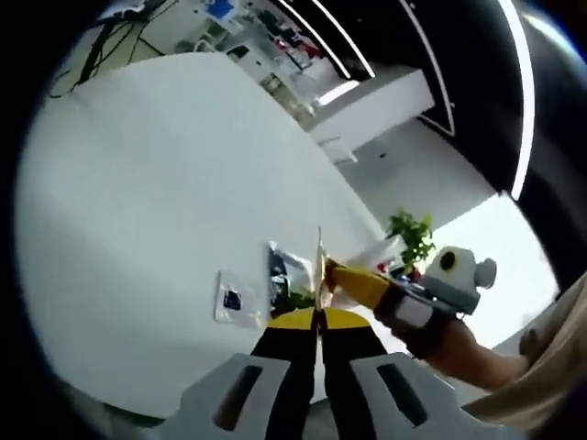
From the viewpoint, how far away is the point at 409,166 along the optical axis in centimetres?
281.5

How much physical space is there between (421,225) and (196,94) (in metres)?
1.224

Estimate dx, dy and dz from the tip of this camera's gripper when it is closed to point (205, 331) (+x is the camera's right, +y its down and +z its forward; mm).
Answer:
(-109, 60, 33)

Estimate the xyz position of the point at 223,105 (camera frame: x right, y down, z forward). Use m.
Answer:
(-0.237, -0.315, 0.402)

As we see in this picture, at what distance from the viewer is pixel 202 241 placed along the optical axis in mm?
213

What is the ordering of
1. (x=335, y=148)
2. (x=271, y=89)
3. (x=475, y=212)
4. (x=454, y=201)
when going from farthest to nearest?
(x=271, y=89) → (x=454, y=201) → (x=475, y=212) → (x=335, y=148)

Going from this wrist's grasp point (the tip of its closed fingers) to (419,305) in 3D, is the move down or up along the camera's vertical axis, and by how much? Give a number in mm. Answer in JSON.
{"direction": "down", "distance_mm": 19}

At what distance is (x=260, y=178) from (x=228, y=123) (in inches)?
6.67

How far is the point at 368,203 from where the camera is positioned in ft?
10.008

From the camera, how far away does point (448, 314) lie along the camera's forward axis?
142mm

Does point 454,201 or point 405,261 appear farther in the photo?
point 454,201

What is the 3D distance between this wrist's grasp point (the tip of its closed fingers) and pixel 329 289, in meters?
0.042

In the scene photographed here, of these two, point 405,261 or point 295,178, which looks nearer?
point 295,178

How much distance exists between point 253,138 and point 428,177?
115.66 inches

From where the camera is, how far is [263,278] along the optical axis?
0.273 m

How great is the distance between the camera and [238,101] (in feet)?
1.615

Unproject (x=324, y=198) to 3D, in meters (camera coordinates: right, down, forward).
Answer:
(0.042, -0.098, 0.708)

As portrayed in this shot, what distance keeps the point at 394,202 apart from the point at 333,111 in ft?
5.395

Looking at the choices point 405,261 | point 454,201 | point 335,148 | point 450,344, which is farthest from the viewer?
point 454,201

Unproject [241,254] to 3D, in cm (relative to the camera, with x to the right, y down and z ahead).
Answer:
(-10.1, 4.1, 25.9)

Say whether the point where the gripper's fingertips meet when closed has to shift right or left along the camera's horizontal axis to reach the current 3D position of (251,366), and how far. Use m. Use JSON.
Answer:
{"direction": "left", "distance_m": 0.019}

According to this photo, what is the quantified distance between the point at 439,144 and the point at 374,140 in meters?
1.256

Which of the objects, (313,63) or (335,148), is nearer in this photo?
(335,148)

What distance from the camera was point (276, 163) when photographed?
50.6 cm

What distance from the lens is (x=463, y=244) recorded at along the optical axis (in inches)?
78.06

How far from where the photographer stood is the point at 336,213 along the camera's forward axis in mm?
748

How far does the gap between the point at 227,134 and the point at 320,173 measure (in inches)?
20.94
